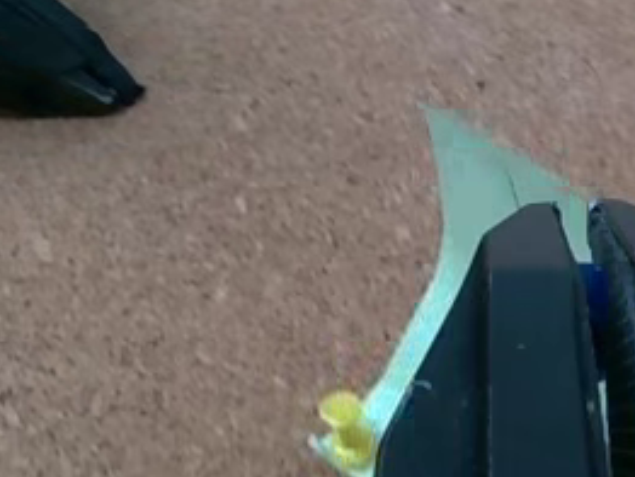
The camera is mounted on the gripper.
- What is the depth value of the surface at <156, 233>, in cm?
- 20.3cm
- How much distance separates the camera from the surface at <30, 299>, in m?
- 0.198m
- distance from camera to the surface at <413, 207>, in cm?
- 19.5cm
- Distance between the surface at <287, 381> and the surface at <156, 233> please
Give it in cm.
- 4.8cm
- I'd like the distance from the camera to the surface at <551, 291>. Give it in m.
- 0.075m
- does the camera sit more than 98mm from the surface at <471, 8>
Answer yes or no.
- yes
